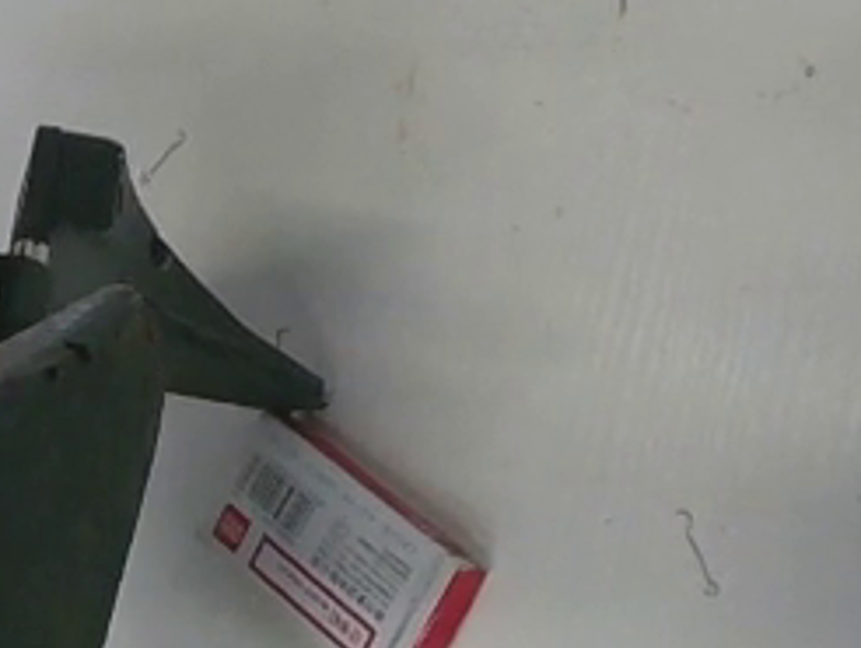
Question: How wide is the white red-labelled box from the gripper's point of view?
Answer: 41mm.

